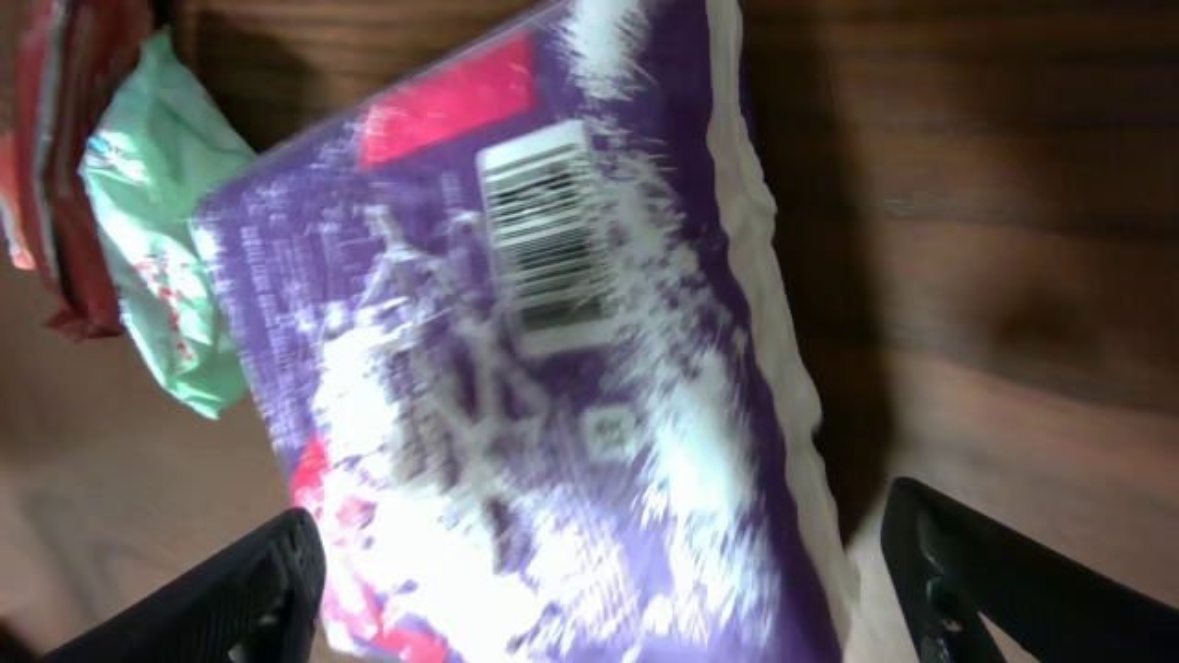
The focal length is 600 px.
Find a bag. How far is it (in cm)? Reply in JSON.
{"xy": [498, 282], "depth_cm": 9.4}
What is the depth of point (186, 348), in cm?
19.1
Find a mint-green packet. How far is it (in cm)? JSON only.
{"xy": [166, 148], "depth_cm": 16.5}
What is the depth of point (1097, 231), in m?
0.100
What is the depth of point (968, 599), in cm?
7.5
